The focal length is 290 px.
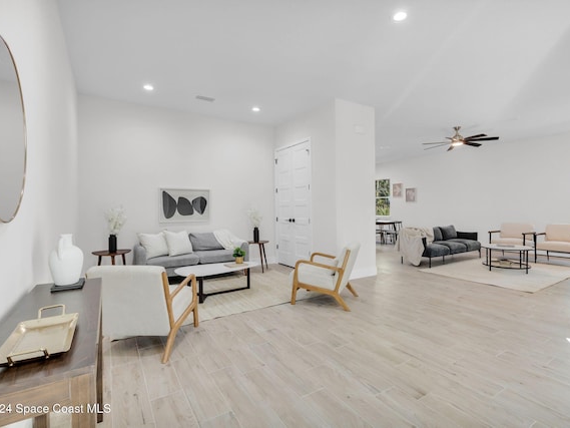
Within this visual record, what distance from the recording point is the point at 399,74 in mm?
4002

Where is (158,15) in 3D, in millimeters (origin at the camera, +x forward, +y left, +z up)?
(2870, 1205, 1903)

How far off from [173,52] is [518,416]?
456cm

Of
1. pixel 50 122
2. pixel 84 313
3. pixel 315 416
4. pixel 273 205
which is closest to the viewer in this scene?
pixel 84 313

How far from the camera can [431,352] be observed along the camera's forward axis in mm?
2541

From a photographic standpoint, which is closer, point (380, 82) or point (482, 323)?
point (482, 323)

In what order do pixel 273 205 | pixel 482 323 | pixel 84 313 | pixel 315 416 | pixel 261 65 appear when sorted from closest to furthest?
pixel 84 313, pixel 315 416, pixel 482 323, pixel 261 65, pixel 273 205

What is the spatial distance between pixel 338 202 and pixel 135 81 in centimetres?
356

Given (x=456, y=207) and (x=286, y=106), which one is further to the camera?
(x=456, y=207)

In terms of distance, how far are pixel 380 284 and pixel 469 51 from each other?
3412 millimetres

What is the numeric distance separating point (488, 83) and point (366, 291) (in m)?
3.56

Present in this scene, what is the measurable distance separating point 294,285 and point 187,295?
141 cm

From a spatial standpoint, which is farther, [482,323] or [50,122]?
[482,323]

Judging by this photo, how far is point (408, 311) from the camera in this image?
140 inches

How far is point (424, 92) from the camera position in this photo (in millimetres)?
4599

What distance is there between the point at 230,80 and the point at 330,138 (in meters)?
1.80

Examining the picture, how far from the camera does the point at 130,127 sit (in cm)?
528

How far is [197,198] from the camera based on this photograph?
586cm

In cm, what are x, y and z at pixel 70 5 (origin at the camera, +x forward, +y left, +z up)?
(277, 196, 191)

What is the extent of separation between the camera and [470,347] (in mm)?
2610

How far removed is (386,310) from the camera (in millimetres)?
3596

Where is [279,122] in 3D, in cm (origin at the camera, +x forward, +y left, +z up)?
(633, 10, 196)

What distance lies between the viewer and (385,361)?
2.42 metres
